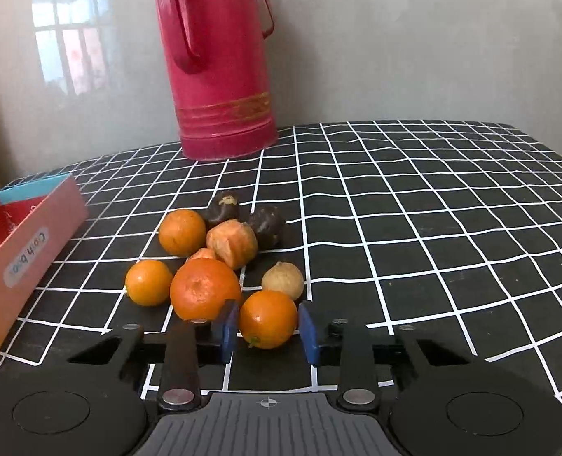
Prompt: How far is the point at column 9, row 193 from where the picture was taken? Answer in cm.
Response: 28 cm.

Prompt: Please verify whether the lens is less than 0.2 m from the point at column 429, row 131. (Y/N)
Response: N.

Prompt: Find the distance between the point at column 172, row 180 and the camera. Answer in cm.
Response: 36 cm.

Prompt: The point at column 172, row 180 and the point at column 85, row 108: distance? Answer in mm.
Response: 321 mm.

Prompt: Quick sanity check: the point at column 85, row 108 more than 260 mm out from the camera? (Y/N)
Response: Y.

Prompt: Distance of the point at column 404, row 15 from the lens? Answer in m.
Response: 0.40 m.

